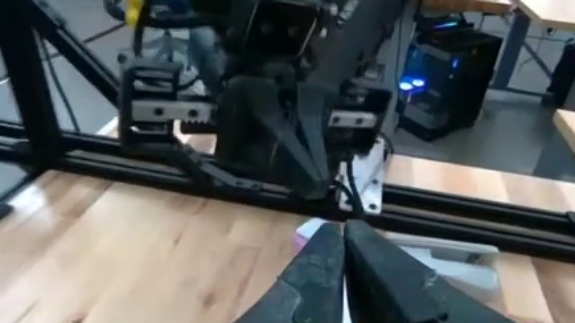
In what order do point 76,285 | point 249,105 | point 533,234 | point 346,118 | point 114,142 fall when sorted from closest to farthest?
point 249,105 → point 346,118 → point 76,285 → point 533,234 → point 114,142

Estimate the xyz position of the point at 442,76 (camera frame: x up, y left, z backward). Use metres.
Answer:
(0.401, -0.729, -2.001)

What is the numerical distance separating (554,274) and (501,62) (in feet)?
7.883

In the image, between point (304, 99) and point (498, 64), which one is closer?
point (304, 99)

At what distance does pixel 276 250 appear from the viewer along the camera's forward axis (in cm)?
46.3

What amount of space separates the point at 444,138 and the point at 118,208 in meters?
1.893

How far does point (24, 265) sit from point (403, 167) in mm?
480

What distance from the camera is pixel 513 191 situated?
1.917 ft

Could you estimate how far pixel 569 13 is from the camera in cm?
153.3

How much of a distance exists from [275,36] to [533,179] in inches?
20.39

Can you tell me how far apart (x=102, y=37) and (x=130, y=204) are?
2993mm

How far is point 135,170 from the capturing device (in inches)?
21.46

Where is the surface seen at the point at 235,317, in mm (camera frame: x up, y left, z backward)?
(-142, 47, -389)

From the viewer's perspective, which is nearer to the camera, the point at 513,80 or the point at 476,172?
the point at 476,172

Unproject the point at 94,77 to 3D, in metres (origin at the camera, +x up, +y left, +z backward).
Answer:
(0.093, 0.215, -0.488)

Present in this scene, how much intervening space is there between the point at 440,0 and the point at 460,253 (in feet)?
4.853

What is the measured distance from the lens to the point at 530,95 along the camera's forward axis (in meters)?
2.647

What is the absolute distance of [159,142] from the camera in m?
0.261

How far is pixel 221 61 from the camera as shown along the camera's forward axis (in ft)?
0.876

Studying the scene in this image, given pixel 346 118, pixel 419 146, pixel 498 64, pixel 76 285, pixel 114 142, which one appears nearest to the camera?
pixel 346 118

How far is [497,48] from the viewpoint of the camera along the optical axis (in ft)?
6.917

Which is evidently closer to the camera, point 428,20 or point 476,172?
point 476,172

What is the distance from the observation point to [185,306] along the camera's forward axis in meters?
0.395
